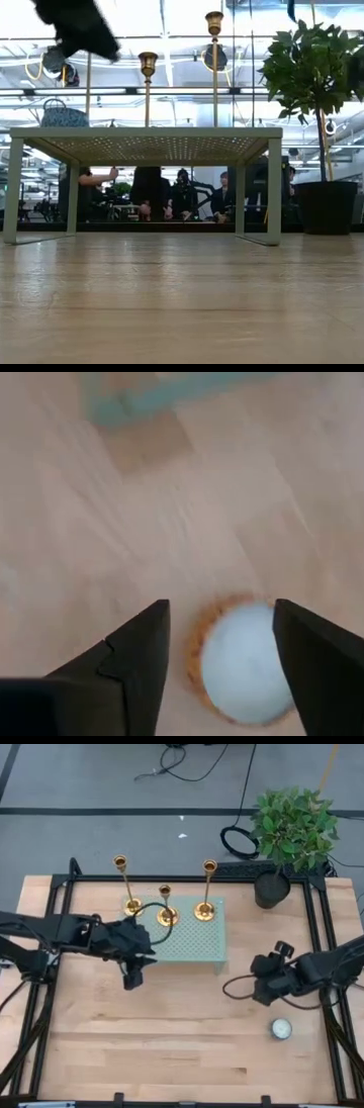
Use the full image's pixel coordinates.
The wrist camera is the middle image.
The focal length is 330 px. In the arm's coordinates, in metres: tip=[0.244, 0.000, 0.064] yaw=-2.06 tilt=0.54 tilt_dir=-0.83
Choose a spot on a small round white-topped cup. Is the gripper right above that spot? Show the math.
Small round white-topped cup: pixel (244, 660)
Spot straight below the gripper: (179, 609)
Offset right in the picture ≈ 0.025 m
Offset up in the picture ≈ -0.023 m
Picture right, in the arm's axes = (cos(yaw), sin(yaw)) = (cos(-2.06), sin(-2.06)) = (-0.470, -0.883)
Picture up, in the arm's axes = (-sin(yaw), cos(yaw)) = (0.883, -0.470)
Move = offset right * picture right + offset up * picture up = 0.025 * (-0.470, -0.883) + (-0.023) * (0.883, -0.470) = (-0.032, -0.011) m
Goal = tip + move = (0.244, 0.000) + (-0.032, -0.011) = (0.212, -0.011) m
Length of the move = sqrt((-0.032)^2 + (-0.011)^2) = 0.034 m
Lined up (within 0.02 m)? 0.034 >= 0.02, so no
